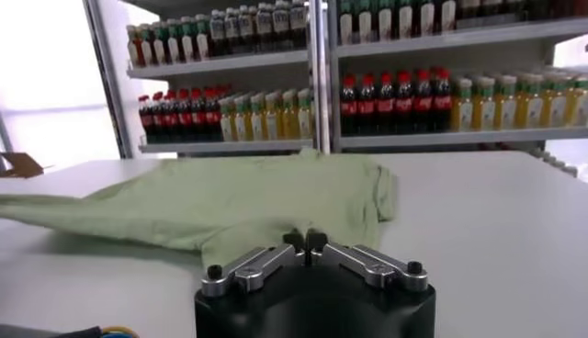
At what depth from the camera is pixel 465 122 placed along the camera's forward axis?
1.16m

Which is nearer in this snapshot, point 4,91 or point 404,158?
point 404,158

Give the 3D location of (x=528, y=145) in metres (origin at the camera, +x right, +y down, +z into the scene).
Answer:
(1.010, -0.117, 1.318)

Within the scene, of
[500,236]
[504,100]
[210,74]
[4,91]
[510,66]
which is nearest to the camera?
[500,236]

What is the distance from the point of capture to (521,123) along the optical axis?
1.12 meters

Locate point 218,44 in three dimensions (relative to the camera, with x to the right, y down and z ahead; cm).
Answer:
(-34.6, -55.8, 132.5)

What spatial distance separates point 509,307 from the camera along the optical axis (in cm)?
25.9

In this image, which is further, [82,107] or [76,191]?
[82,107]

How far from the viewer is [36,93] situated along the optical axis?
2.40 metres

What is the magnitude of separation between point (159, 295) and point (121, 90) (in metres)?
2.29

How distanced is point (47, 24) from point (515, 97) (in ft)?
9.62

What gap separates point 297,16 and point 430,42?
1.722 ft

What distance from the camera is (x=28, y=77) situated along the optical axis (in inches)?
93.23

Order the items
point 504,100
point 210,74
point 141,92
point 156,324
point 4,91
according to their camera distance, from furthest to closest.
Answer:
point 4,91 → point 141,92 → point 210,74 → point 504,100 → point 156,324

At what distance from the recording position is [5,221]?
540mm

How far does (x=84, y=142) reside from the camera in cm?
244.3

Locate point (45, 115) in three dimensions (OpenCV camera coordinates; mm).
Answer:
(-2040, -463, 2443)

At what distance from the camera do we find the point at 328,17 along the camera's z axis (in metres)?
1.14

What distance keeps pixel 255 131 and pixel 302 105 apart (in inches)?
9.50

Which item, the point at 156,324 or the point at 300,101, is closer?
the point at 156,324

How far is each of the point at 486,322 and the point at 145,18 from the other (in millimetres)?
2216

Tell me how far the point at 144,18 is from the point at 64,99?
1.07 meters

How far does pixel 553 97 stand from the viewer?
1.07 metres
